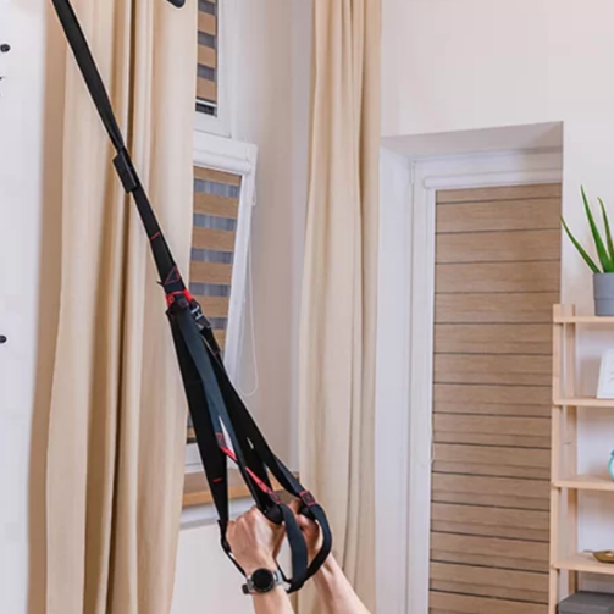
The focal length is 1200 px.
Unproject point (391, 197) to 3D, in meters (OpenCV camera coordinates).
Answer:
(0.33, -0.43, 4.86)

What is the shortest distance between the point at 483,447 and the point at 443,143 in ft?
3.92

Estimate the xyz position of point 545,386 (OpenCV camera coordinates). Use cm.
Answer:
(90, 31, 469)

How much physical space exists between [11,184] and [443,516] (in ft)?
8.27

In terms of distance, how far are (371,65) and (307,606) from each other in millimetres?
1952

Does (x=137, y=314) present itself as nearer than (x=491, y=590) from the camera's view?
Yes

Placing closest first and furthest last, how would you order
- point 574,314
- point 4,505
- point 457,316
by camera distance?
point 4,505 < point 574,314 < point 457,316

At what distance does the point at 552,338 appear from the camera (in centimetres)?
458

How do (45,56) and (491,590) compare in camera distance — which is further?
(491,590)

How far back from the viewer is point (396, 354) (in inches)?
192

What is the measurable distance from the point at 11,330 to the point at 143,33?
899 millimetres

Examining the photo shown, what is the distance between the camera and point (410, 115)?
15.1ft

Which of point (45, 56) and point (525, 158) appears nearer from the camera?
point (45, 56)

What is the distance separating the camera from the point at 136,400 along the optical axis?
3.18 metres

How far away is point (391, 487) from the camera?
16.0 ft

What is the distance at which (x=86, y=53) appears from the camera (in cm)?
258

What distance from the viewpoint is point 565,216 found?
14.0 ft

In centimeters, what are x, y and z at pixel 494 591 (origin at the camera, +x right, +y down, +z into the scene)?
(73, 112, 474)

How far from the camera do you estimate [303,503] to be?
2192 mm

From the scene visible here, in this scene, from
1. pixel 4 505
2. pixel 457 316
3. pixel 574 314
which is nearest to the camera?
pixel 4 505

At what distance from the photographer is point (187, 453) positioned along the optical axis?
4.15 metres

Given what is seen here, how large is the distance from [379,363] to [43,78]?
2047 mm

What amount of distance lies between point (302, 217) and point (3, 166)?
168 cm
